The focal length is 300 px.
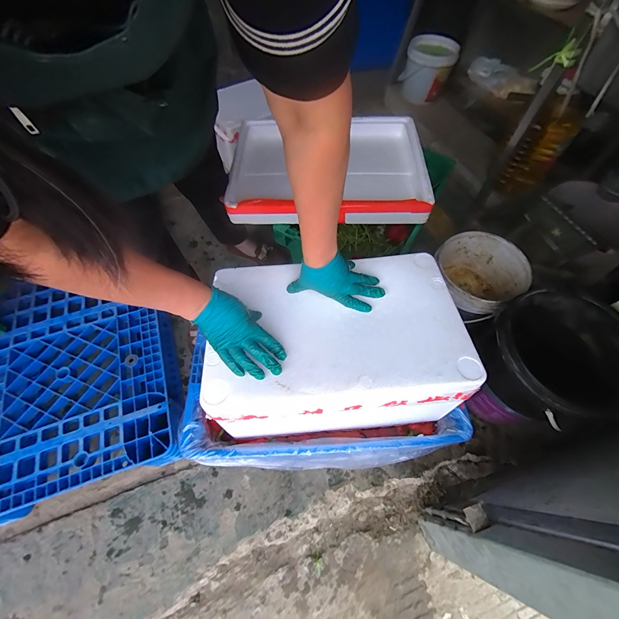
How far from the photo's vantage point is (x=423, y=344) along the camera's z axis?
523mm

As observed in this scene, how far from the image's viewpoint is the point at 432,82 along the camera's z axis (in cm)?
138.4

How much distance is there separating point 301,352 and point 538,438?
2.330 ft

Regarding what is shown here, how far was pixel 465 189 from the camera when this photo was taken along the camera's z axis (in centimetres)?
135.4

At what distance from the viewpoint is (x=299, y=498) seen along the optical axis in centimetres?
78.5

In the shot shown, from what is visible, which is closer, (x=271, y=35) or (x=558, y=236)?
(x=271, y=35)

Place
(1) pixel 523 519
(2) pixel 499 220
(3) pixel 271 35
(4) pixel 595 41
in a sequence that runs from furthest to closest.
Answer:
(2) pixel 499 220, (4) pixel 595 41, (1) pixel 523 519, (3) pixel 271 35

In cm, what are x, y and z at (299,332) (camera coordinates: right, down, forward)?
(-1.8, 4.2, 55.8)

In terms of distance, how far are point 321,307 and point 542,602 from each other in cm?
50.1

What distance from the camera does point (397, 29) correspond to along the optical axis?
1447 mm

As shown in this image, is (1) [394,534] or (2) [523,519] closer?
(2) [523,519]

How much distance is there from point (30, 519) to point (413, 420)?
97.2 cm

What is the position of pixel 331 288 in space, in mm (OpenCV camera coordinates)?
(41, -39, 553)

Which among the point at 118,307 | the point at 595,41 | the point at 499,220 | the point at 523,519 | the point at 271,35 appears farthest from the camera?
the point at 499,220

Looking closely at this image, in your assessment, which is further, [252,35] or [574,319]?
[574,319]

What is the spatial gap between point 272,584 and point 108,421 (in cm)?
56.6

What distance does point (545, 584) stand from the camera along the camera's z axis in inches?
14.11

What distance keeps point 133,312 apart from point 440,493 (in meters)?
1.025

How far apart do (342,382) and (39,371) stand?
866 mm

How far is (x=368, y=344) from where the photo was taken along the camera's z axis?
534mm

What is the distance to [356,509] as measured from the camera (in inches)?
31.30

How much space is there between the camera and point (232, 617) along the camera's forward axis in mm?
683

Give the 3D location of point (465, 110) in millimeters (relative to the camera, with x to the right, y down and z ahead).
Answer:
(868, -1107, 1674)
